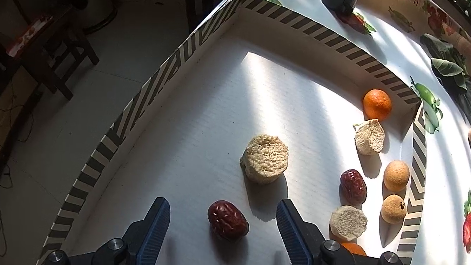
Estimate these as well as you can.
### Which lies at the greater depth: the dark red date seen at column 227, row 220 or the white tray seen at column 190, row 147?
white tray

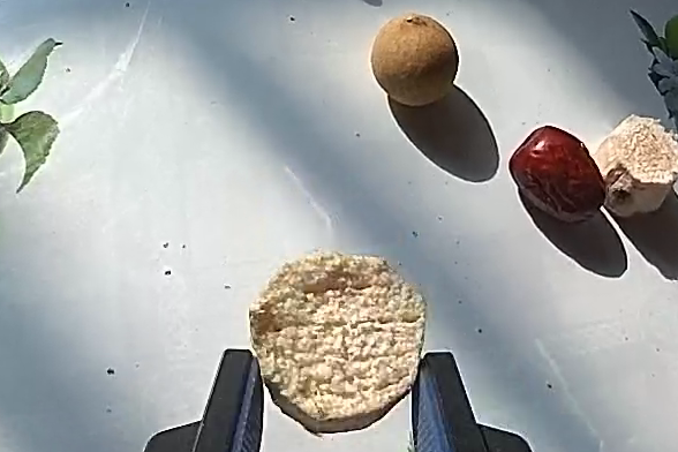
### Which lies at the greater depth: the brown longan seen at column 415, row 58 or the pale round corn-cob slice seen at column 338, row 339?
brown longan

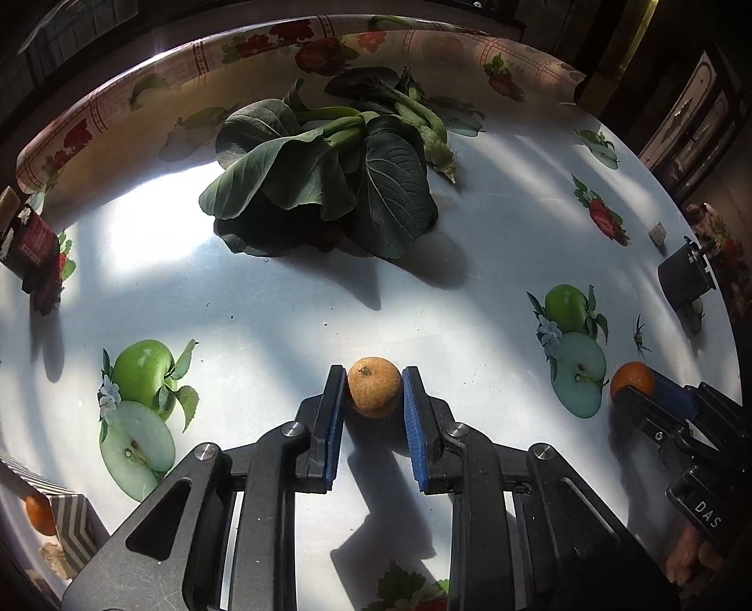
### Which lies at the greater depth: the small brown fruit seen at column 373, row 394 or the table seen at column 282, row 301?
table

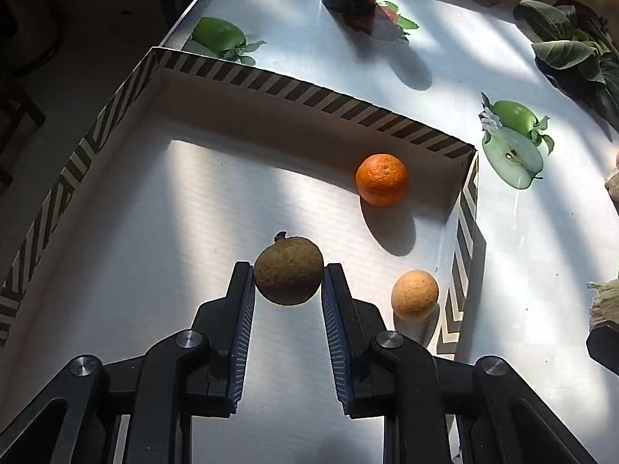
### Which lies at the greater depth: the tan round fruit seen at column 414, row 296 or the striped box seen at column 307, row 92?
striped box

